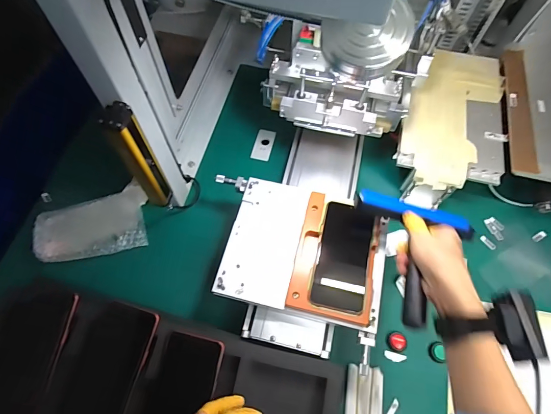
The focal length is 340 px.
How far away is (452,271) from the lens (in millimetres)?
366

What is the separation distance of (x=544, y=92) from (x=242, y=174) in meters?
0.610

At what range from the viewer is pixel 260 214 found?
1.822 feet

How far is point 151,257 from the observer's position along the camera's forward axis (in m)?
0.641

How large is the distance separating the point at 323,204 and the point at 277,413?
0.958ft

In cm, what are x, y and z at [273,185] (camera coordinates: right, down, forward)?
(-0.4, -3.7, 58.2)

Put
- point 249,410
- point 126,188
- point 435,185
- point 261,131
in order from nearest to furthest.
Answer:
point 249,410 < point 435,185 < point 126,188 < point 261,131

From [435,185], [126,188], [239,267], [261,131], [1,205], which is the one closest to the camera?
[239,267]

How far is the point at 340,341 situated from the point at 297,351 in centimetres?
10.2

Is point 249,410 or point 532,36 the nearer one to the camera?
point 249,410

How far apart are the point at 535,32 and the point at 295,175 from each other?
532mm

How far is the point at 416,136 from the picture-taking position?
0.608m

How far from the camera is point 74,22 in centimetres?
31.8

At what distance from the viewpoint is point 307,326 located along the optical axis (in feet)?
1.657

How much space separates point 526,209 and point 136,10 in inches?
29.20

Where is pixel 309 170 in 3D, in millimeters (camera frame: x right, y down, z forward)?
(61, -66, 623)

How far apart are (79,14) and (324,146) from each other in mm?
432

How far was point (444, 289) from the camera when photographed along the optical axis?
359 millimetres

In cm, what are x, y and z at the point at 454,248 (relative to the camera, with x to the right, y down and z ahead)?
(20.7, 4.7, 39.7)

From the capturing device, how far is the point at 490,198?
2.223 ft

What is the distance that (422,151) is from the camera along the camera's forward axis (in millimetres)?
598

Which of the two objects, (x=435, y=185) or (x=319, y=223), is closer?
(x=319, y=223)

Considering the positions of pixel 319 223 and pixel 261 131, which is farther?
pixel 261 131
